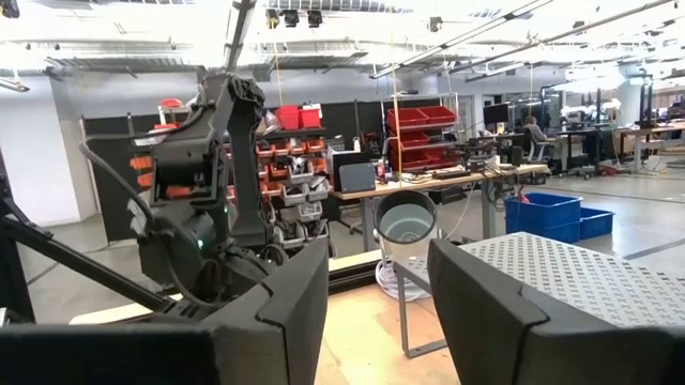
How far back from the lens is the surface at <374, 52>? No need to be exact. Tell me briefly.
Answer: Around 497 cm.
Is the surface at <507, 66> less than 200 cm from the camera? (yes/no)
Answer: No
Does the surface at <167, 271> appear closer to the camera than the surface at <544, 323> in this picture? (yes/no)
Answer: No
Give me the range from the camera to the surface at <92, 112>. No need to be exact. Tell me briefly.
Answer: 442 cm or so.
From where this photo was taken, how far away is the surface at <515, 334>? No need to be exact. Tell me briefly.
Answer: Around 6 cm.
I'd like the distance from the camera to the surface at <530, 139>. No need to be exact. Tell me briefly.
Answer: Estimated at 532 cm.
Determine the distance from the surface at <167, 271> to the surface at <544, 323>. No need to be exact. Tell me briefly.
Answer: Looks like 37 cm.
